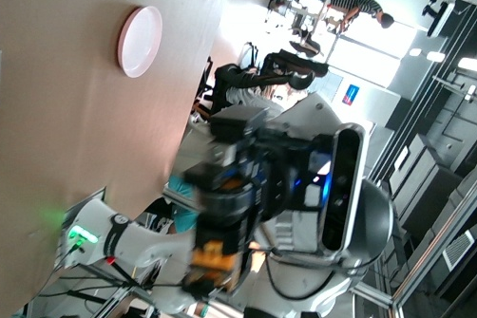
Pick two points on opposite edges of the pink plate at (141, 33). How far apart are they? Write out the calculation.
Physical span ≈ 19.0 cm
Edge pixels: (131, 77), (147, 6)
Apparent span = √((147 - 131)² + (77 - 6)²) = 73 px
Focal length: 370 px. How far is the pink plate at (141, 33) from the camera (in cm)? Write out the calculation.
Depth = focal length × physical span / apparent span = 370 × 19.0 / 73 = 96.3 cm
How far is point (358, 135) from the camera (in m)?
0.315
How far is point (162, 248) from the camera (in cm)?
106.7
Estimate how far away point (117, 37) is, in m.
0.902
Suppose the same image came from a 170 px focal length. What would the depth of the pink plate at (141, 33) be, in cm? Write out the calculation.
Depth = focal length × physical span / apparent span = 170 × 19.0 / 73 = 44.2 cm
